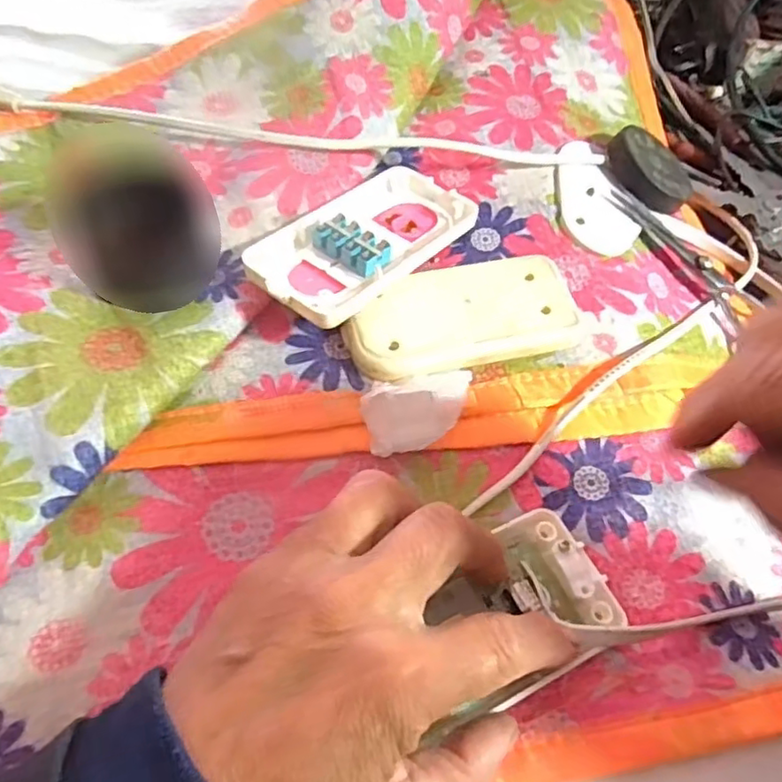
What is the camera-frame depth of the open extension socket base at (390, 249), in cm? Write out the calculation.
Edges: (273, 297), (454, 190)
Actual size parallel to the image plane ~ 11.0 cm
Apparent size = sqrt((454 - 273)**2 + (297 - 190)**2) = 210 px
Focal length ~ 630 px
Distance from the camera = focal length * actual size / apparent size = 630 * 11.0 / 210 = 33.0 cm
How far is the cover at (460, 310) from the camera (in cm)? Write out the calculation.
Edges: (342, 337), (572, 298)
Actual size parallel to the image plane ~ 11.8 cm
Apparent size = sqrt((572 - 342)**2 + (337 - 298)**2) = 233 px
Distance from the camera = focal length * actual size / apparent size = 630 * 11.8 / 233 = 31.9 cm
